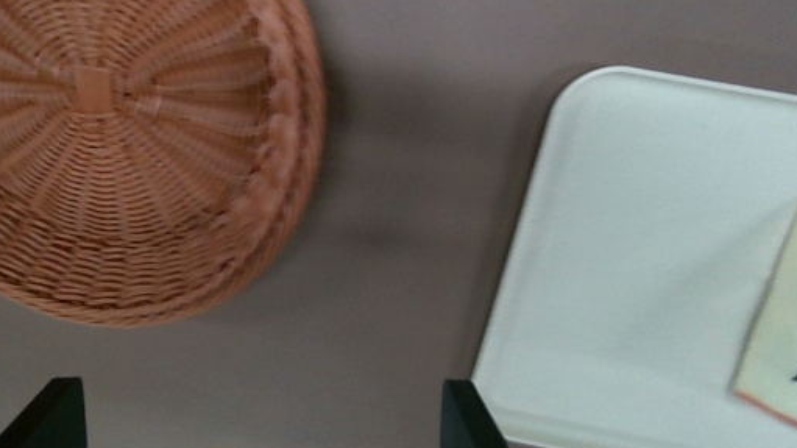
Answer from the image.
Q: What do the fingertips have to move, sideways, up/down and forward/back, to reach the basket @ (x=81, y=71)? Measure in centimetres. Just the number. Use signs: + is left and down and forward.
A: 13.1, -9.1, 23.3
